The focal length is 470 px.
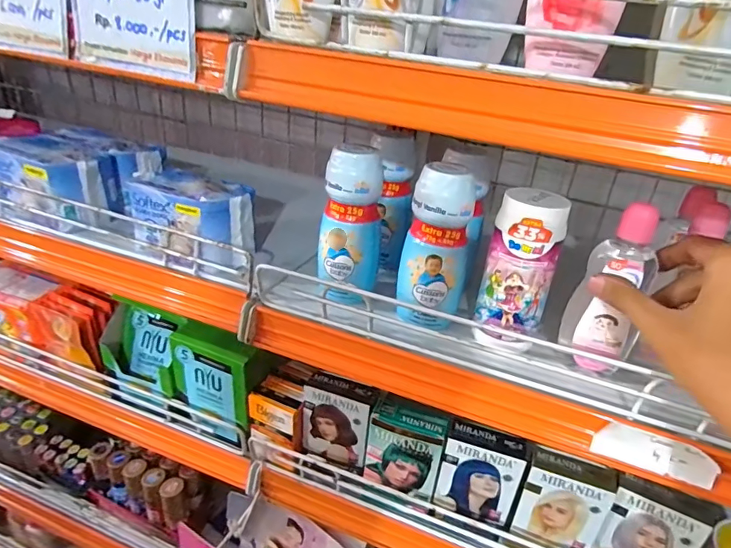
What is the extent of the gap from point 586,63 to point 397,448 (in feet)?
1.083

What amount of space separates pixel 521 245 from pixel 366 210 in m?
0.126

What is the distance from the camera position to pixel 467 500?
411mm

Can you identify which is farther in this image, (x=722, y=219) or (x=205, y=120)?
(x=205, y=120)

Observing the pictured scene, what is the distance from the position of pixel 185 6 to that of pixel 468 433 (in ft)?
1.260

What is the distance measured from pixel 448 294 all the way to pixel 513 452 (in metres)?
0.148

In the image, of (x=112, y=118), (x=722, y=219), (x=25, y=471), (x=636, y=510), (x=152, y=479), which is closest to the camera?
(x=722, y=219)

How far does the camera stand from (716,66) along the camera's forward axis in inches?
8.68

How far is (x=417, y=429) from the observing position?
1.323ft

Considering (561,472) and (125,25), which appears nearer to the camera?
(125,25)

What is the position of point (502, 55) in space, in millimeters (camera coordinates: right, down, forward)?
(83, -131, 276)

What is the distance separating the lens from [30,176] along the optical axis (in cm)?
46.7

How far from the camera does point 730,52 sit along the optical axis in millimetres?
212

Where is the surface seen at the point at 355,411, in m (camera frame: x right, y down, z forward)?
(-0.008, 0.128, 0.434)

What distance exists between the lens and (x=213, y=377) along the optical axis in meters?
0.480

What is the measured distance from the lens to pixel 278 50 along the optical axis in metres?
0.307

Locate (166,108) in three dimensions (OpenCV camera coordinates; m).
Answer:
(-0.337, -0.282, 0.817)

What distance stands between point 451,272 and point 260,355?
22.9 centimetres

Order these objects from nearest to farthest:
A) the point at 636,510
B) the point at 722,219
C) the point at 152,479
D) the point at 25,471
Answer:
the point at 722,219 → the point at 636,510 → the point at 152,479 → the point at 25,471

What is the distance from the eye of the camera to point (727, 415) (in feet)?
0.708

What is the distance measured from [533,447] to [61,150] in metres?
0.536

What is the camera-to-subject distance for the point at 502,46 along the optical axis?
27.3 centimetres

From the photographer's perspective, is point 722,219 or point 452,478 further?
point 452,478
